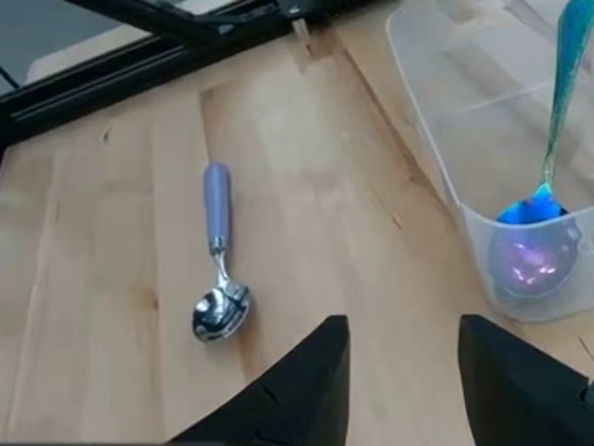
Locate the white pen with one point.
not in view
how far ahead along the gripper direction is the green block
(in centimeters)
not in view
